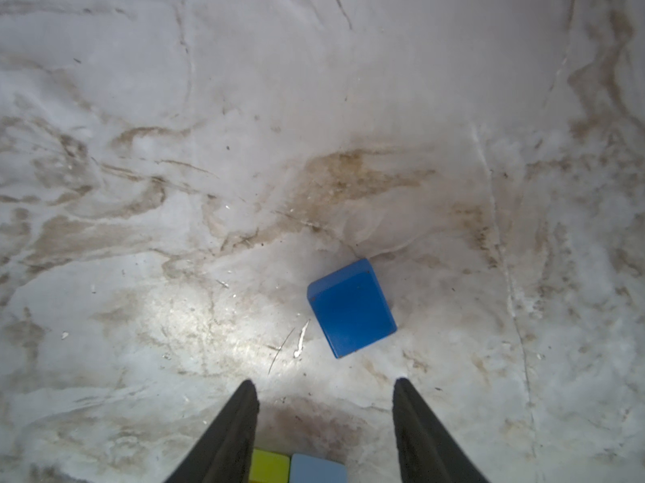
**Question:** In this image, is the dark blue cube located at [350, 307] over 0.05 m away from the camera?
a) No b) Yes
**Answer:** b) Yes

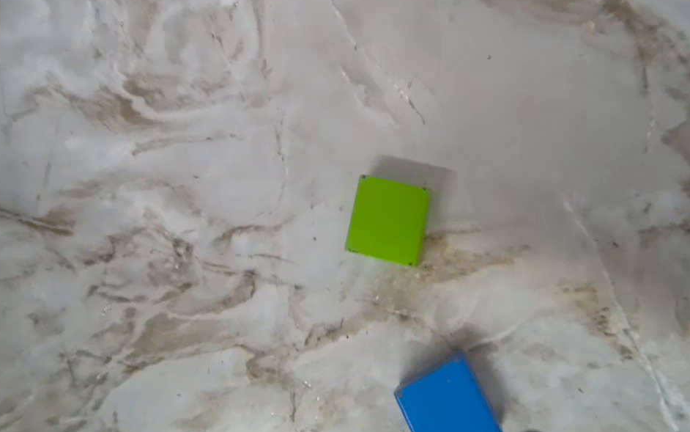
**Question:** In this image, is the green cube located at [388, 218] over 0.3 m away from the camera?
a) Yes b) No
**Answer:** b) No

